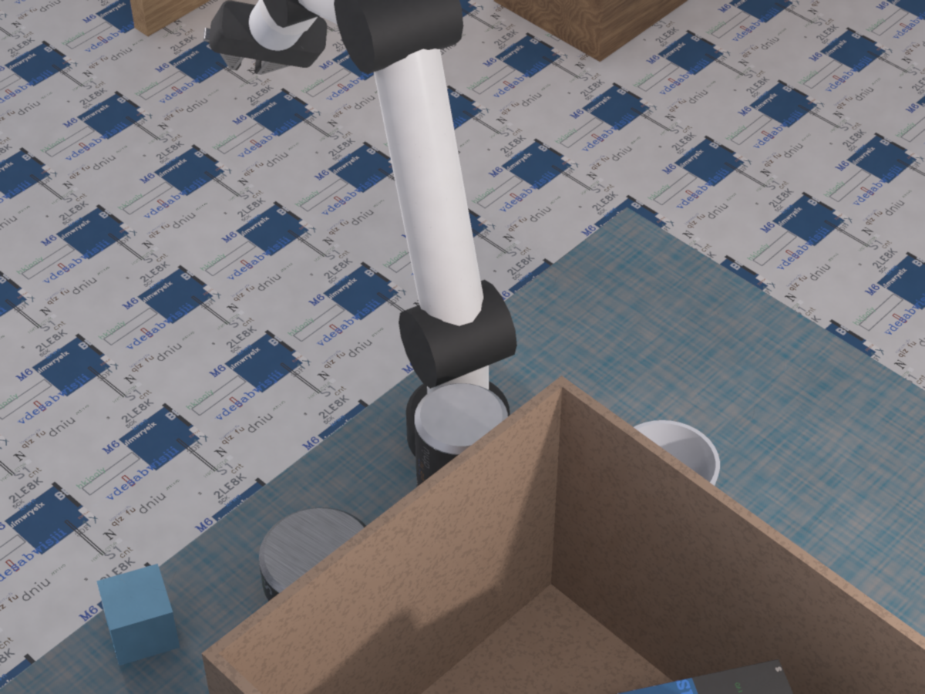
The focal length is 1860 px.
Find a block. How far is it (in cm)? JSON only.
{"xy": [138, 614], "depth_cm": 128.7}
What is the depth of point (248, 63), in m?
2.754
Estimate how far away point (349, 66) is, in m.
2.749
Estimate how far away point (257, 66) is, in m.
1.600
